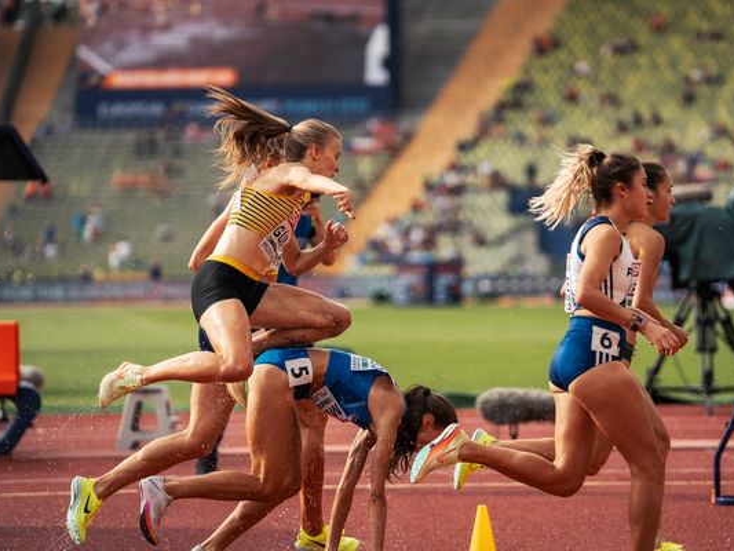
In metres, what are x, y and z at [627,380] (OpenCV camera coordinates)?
(1.11, 0.45, 11.92)

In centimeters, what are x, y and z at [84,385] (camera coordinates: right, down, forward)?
(-373, 145, 3690)

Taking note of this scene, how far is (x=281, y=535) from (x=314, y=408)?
4.96 ft

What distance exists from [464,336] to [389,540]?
37648 mm

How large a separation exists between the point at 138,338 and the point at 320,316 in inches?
1544

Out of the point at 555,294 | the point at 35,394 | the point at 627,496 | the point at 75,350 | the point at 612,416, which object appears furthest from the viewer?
the point at 555,294

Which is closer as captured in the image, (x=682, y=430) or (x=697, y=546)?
(x=697, y=546)

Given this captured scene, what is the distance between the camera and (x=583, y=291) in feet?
39.3

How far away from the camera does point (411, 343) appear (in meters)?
47.7

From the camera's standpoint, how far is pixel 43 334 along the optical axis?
56694 millimetres

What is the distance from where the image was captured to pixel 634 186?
12.7m

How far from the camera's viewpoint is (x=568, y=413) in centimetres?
1236

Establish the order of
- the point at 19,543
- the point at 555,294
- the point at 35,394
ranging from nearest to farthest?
the point at 19,543, the point at 35,394, the point at 555,294

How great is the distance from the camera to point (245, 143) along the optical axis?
13683 millimetres

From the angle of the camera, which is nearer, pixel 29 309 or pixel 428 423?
pixel 428 423

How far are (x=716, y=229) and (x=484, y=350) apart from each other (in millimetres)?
19747

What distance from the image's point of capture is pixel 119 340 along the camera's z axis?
57780mm

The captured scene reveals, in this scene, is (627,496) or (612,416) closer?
(612,416)

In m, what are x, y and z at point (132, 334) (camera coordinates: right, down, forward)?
(-4.50, 1.13, 53.68)

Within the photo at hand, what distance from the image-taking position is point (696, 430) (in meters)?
24.9

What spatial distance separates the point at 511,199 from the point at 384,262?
14.4ft

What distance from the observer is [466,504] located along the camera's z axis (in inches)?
675

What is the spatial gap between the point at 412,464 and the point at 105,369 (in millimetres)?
28798
